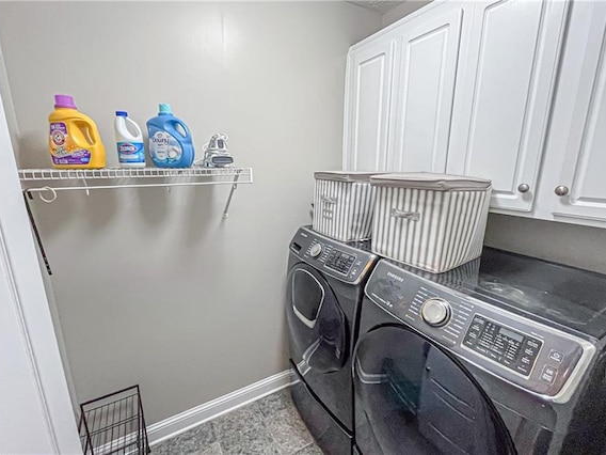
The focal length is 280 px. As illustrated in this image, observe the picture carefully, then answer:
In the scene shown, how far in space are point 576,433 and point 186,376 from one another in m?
1.61

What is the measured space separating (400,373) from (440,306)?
272 millimetres

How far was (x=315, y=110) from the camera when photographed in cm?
164

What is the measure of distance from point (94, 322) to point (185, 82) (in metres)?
1.17

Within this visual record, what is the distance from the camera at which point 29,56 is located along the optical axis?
3.30 ft

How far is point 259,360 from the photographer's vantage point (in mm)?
1788

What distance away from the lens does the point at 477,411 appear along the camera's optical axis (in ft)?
2.33

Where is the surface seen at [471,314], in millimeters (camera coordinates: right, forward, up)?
(447, 757, -231)

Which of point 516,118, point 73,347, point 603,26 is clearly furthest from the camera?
point 73,347

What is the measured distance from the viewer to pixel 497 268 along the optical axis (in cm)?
105

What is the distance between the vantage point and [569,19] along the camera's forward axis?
2.78 ft

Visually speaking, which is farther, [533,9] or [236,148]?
[236,148]

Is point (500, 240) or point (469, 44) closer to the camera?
point (469, 44)

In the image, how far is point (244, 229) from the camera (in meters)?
1.57

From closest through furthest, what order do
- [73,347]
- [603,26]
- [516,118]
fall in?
[603,26] → [516,118] → [73,347]

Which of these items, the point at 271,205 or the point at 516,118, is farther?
the point at 271,205

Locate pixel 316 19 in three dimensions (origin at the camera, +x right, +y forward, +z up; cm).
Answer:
(7, 154, 114)

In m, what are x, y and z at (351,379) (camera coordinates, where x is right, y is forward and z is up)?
(0.20, 1.16, -0.62)

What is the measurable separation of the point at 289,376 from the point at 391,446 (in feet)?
3.41

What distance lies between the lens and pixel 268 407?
5.79 ft

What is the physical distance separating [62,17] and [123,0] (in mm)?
233

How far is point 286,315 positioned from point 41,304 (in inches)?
46.7

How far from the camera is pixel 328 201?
1.36 metres
